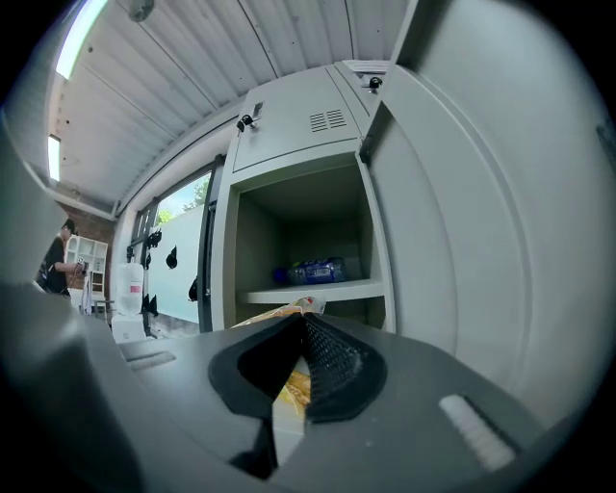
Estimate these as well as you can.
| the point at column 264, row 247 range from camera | 42.0cm |
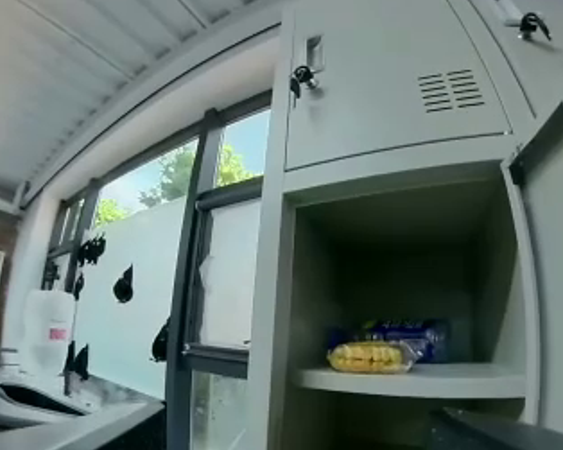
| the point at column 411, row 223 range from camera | 42.8cm |
